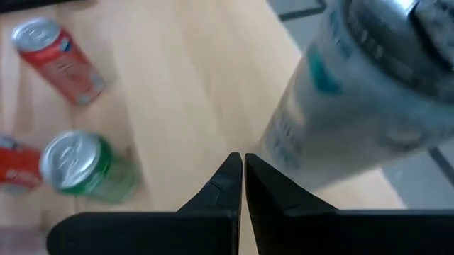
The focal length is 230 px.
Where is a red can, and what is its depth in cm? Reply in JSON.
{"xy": [47, 48], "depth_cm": 27.7}
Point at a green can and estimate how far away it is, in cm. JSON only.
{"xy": [84, 170], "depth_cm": 21.5}
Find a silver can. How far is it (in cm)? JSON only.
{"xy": [364, 110], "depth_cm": 8.7}
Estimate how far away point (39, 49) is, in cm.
27.4
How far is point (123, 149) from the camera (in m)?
0.35
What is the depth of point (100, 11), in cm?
47.1
